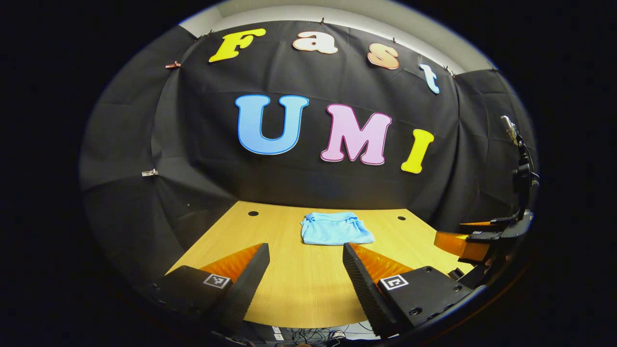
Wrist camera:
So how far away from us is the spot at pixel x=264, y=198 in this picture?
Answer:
That's 78.5 centimetres.
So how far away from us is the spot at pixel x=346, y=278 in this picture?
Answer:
That's 35.8 centimetres.
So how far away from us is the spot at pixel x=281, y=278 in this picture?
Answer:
That's 34.7 centimetres.
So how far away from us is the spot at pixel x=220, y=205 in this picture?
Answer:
That's 76.9 centimetres.
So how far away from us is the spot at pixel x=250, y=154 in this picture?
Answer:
That's 68.8 centimetres.
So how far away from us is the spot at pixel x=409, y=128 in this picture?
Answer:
That's 67.9 centimetres.
